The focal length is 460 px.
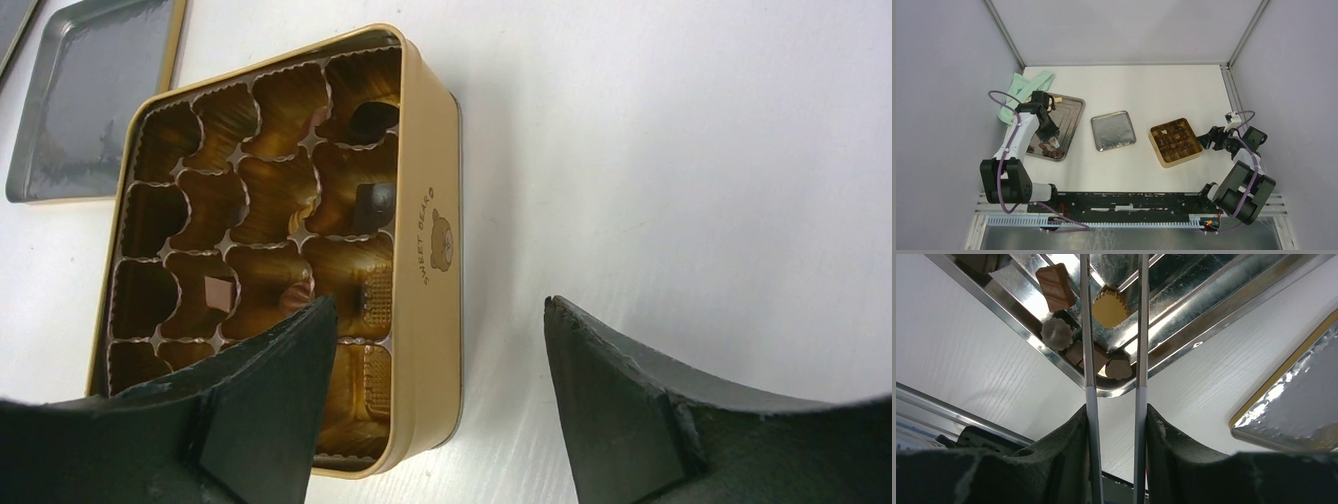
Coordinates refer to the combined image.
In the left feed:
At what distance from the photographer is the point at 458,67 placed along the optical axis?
9.76 inches

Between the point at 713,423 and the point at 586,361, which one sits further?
the point at 586,361

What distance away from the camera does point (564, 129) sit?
0.217m

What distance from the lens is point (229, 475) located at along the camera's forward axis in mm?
74

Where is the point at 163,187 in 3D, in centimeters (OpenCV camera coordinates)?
(-16.1, -3.8, 26.0)

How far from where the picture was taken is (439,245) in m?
0.210

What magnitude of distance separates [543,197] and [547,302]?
3.14 inches

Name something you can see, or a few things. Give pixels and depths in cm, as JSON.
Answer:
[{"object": "gold tin", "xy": [430, 210], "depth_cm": 20.3}]

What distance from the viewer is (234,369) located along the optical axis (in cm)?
8.5

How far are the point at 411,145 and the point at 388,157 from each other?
0.077ft

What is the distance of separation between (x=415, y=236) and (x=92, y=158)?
33.2 centimetres

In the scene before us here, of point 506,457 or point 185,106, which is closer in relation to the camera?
point 506,457

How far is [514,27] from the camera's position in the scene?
0.238 m

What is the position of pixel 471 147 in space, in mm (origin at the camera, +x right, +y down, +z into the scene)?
(15, -55, 236)

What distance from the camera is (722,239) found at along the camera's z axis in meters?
0.182

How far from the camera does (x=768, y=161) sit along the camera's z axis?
0.594ft

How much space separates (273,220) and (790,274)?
0.758 ft

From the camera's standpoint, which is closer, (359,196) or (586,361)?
(586,361)
